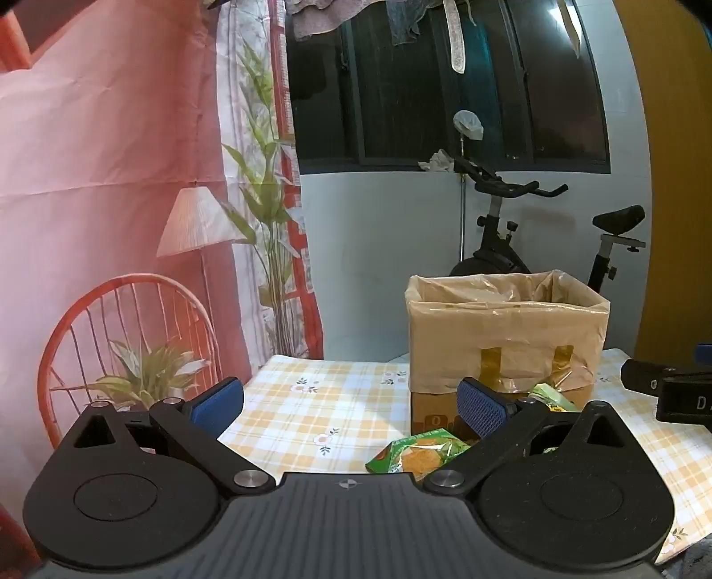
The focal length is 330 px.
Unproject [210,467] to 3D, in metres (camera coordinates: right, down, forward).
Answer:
(-0.030, 0.036, 0.062)

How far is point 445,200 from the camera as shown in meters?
1.738

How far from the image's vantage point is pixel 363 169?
1473 mm

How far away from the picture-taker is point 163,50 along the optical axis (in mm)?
402

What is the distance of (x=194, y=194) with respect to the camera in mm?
548

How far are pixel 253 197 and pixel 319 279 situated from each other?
67.4 cm

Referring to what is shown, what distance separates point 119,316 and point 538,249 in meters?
1.708

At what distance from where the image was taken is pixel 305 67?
128.7 cm

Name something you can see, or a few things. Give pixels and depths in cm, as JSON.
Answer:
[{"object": "printed red curtain", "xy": [111, 201], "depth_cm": 37.4}, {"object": "cardboard box", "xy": [507, 330], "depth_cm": 39.0}, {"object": "yellow checked tablecloth", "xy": [312, 401], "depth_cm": 60.9}, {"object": "green packet", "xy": [416, 457], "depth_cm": 35.8}]

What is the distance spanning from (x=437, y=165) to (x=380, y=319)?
91.2 centimetres

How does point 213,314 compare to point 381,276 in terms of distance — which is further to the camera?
point 381,276

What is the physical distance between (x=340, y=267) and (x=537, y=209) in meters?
1.031

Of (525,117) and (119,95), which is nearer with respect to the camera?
(119,95)

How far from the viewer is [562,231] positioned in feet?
4.371

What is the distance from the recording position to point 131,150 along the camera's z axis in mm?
394

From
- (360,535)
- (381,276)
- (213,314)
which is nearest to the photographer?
(360,535)

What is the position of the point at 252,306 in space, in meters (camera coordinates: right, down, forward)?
(-0.225, 0.011, 0.765)

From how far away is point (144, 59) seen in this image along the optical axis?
0.368 m
